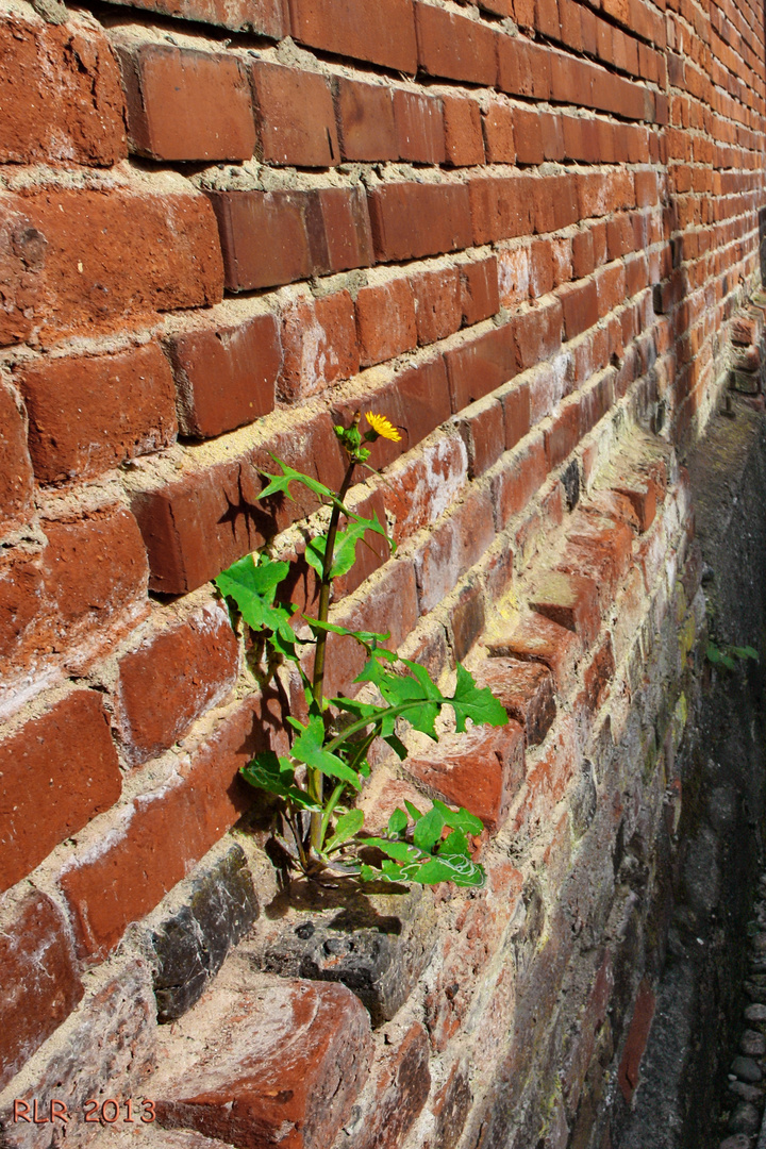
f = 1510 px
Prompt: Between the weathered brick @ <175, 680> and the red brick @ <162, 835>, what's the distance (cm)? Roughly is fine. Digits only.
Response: 9

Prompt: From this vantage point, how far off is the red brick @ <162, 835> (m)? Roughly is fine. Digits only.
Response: 0.85

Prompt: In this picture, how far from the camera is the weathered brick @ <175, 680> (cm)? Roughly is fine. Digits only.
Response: 86

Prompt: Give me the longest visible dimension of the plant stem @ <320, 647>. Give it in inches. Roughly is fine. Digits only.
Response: 10

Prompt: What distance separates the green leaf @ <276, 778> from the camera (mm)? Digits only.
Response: 925

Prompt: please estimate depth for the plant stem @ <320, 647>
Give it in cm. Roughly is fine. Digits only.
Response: 97

